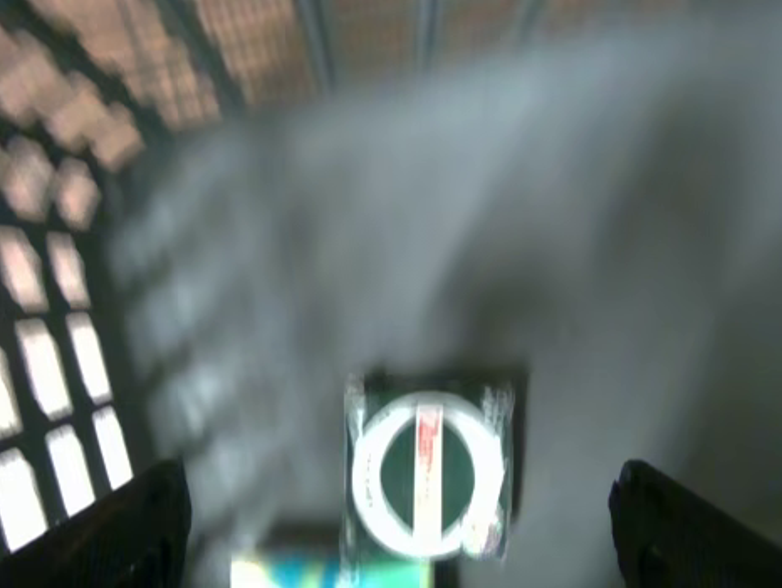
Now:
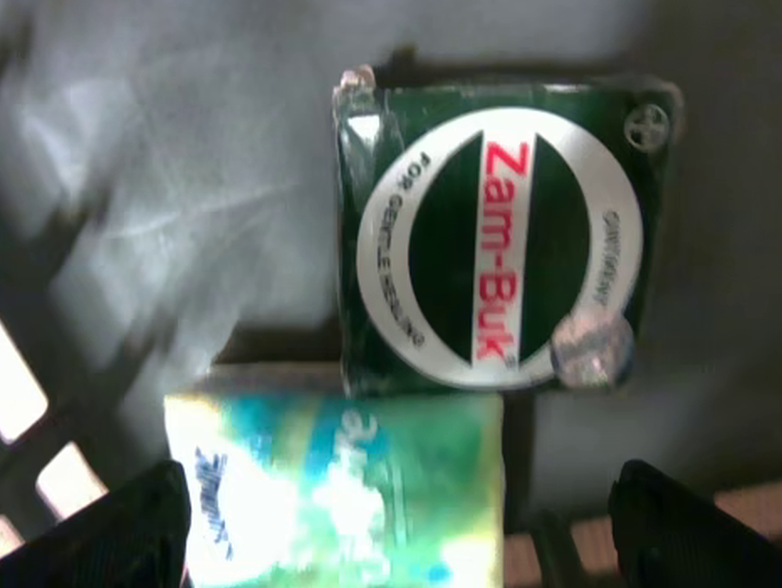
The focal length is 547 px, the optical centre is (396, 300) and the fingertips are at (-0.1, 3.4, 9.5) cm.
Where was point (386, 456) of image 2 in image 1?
out of view
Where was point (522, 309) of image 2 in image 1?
[441, 508]
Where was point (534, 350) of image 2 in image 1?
[449, 533]
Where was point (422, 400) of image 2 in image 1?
[384, 562]
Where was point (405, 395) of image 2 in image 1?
[374, 559]
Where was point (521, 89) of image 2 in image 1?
[435, 382]
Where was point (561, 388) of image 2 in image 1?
[468, 559]
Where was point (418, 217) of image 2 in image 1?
[385, 453]
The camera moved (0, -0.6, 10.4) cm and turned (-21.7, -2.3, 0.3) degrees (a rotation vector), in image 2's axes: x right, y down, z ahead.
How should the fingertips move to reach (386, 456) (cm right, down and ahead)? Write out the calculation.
Match in image 1: out of view, so can't triangulate
Estimated depth ≈ 11.2 cm
Right of the camera = (x − centre x) × depth ÷ focal length = (386 − 396) × 11.2 ÷ 547 = -0.2 cm
Down from the camera = (y − centre y) × depth ÷ focal length = (456 − 300) × 11.2 ÷ 547 = 3.2 cm
From the fingertips = (right, down, depth) − fingertips = (-0.2, 3.2, 11.2) − (-0.1, 3.4, 9.5) = (-0.1, -0.2, 1.7) cm
Between the fingers? no
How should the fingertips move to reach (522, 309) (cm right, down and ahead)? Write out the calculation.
Match in image 1: (441, 508)
Lens distortion: small
Corrected for the turn = (441, 508) rotated by (21.7, 2.3, -0.3) degrees = (460, 292)
Disparity in x = 460 − 522 = -62 px
Pixels from centre = 460 − 396 = 64 px
Depth = (focal length × move right − pixels from centre × move ahead) ÷ disparity = (547 × 0 − 64 × 10.4) ÷ (-62) = (0 − 665.6) ÷ (-62) = -665.6 ÷ (-62) = 10.7 cm
Right of the camera = (x − centre x) × depth ÷ focal length = (522 − 396) × 10.7 ÷ 547 = 2.5 cm
Down from the camera = (y − centre y) × depth ÷ focal length = (309 − 300) × 10.7 ÷ 547 = 0.2 cm
From the fingertips = (right, down, depth) − fingertips = (2.5, 0.2, 10.7) − (-0.1, 3.4, 9.5) = (2.6, -3.2, 1.2) cm
Between the fingers? no
